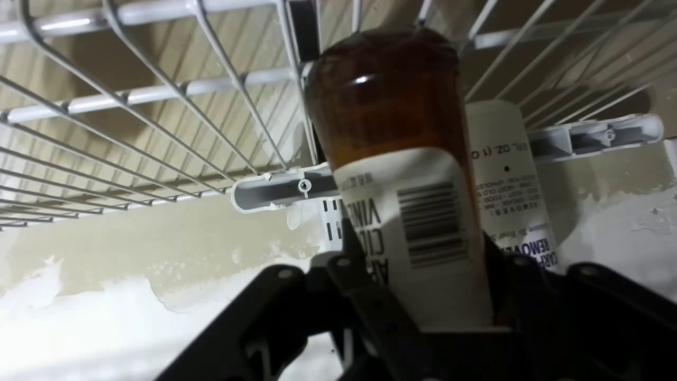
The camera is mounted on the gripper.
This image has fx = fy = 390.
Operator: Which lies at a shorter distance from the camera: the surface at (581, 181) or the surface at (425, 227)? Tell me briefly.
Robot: Should be the surface at (425, 227).
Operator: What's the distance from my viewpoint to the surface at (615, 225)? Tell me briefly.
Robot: 43.9 cm.
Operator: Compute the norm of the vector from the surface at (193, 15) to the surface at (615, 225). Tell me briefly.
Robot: Somewhere around 48.7 cm.
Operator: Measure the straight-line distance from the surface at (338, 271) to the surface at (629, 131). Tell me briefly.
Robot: Somewhere around 40.5 cm.
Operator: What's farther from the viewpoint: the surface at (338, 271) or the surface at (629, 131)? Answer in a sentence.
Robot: I think the surface at (629, 131).
